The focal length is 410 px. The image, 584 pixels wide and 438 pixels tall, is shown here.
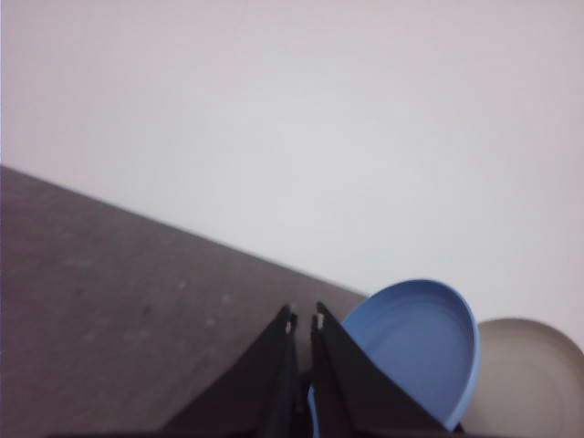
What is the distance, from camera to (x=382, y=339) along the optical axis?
1.502 feet

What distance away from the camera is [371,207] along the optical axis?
0.792 metres

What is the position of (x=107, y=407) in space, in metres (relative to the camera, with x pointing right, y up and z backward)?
(-0.166, -0.159, -0.351)

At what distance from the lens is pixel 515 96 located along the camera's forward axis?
0.756 meters

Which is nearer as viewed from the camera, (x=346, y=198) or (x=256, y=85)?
(x=256, y=85)

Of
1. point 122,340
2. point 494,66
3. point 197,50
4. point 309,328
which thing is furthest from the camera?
point 494,66

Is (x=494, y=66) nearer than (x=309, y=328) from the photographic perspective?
No

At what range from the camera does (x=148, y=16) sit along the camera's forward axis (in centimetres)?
66.9

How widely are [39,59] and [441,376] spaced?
73.7 cm

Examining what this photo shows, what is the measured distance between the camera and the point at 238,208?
0.774 metres

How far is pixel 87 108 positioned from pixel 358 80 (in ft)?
1.519

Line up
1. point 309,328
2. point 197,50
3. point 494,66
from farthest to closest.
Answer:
1. point 494,66
2. point 197,50
3. point 309,328

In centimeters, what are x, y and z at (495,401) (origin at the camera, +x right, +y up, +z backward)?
(20.2, -19.4, -44.1)

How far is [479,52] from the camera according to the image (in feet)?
2.412

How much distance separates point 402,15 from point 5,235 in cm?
68.4

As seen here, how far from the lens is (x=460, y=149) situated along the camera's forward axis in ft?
2.539

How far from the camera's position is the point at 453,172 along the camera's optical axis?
2.563 ft

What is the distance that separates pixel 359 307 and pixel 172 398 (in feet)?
0.729

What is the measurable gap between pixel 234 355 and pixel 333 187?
1.260ft

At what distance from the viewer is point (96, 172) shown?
0.728 metres

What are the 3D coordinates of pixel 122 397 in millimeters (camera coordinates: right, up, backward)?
(-160, -158, -369)

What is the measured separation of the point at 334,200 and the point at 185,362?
1.411 feet

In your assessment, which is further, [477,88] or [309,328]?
[477,88]
